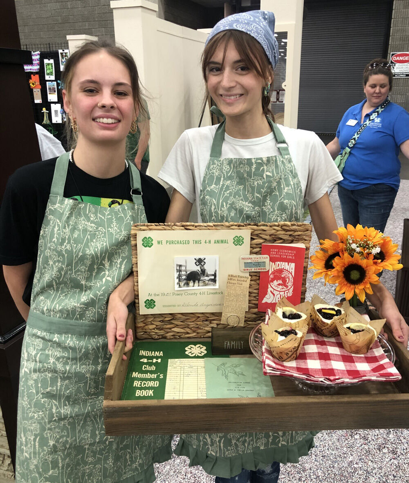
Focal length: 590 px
Query: Is the woven wicker basket nearer than 6.5 feet to the camera or not?
Result: yes
Query: Need depth of the red booklet from the camera.
Result: roughly 4.5 feet
Query: What's the as-the-crow-flies distance from the glass plate at (308, 384) to the woven wicker basket at (214, 318)?
Result: roughly 0.9 feet
